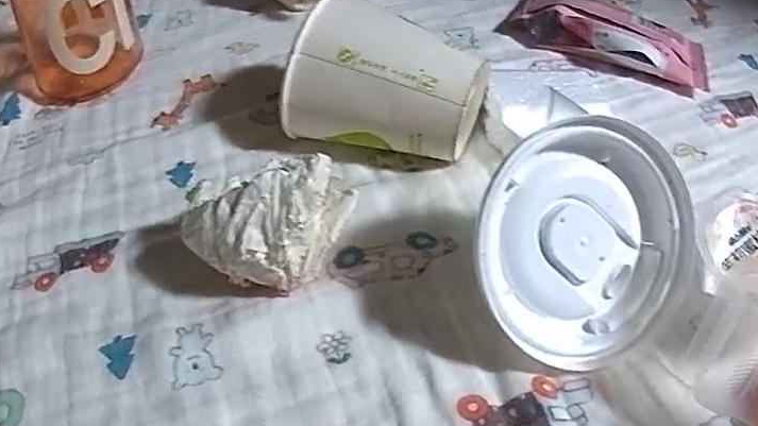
If the paper cup tows the white cup lid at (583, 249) behind it, which way is the pair heading in the image, right or left?
Options: left | right
Answer:
left
Turn the picture upside down. Is the paper cup now to the right or left of the pink wrapper?
Options: right | left
Answer:
right
Would the pink wrapper be cut away before the middle if you cropped the photo bit by bit from its left side?
Options: yes | no
Answer:
no
If this photo were converted to a disparity image with closer points shown lighter, which would be lighter, the pink wrapper or the white cup lid?
Options: the white cup lid | the pink wrapper
Answer:
the white cup lid
If the camera swivels sideways, in which direction, right or left, does the white cup lid get centred before it is lost?
Options: right | left
Answer:
right
If the photo is cropped starting at the lower edge, would the white cup lid be removed before the paper cup?
Options: no | yes
Answer:
yes
